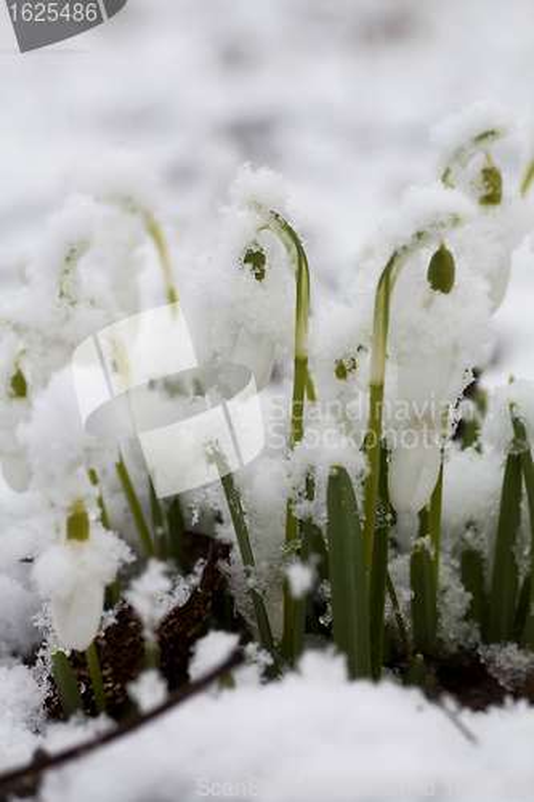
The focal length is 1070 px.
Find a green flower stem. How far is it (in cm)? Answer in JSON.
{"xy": [297, 390], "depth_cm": 11.6}
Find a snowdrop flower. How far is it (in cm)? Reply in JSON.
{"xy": [424, 405], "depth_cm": 11.0}
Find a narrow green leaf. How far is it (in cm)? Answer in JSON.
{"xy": [379, 571], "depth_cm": 12.0}
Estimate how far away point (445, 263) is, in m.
0.104
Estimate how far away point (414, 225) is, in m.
0.103
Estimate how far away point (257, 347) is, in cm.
11.5
